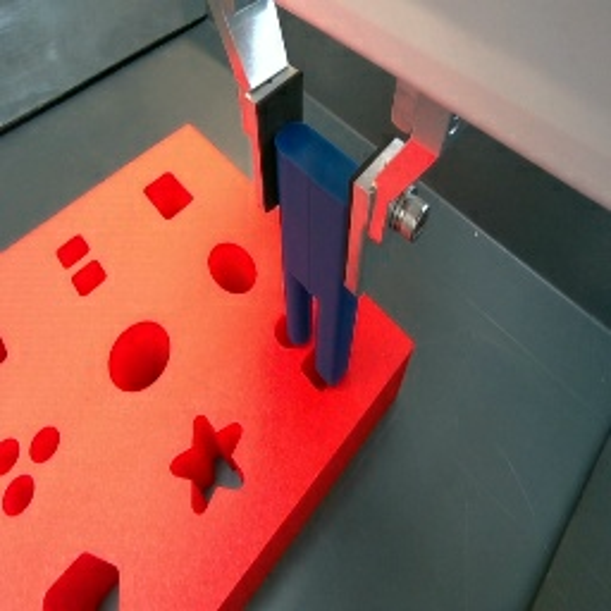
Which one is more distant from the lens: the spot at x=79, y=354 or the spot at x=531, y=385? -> The spot at x=531, y=385
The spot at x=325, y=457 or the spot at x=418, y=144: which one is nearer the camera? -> The spot at x=418, y=144
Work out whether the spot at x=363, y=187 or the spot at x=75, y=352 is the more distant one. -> The spot at x=75, y=352
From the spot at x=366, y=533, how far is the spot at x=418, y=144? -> 7.1 in
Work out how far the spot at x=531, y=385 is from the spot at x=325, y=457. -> 6.4 in
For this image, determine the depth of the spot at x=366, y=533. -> 8.6 in
